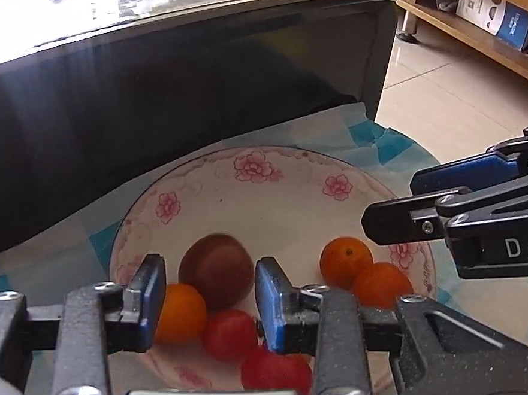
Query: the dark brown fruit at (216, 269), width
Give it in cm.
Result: 3.9 centimeters
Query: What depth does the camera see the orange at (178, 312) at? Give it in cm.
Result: 20.4 centimeters
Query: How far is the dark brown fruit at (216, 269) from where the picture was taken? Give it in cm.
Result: 22.1 centimeters
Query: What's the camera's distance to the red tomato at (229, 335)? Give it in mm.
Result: 206 millimeters
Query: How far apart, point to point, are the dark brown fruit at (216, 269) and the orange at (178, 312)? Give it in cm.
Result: 3.0 centimeters
